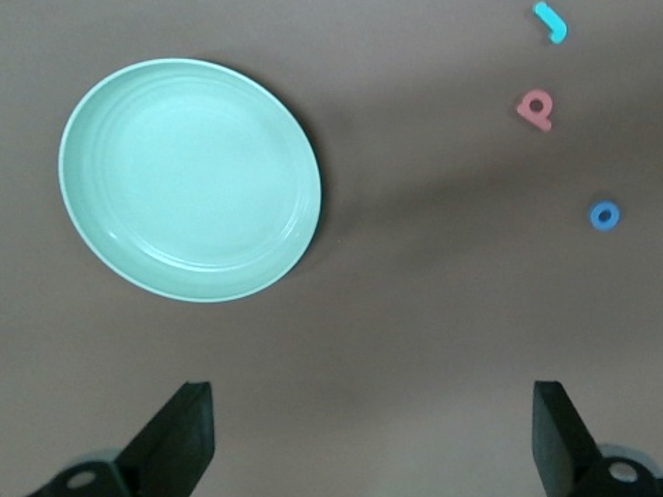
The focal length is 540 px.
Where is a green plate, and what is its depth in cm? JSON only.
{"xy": [190, 175], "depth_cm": 42.9}
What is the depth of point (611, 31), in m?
0.415
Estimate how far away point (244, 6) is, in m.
0.398
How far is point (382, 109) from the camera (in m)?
0.426
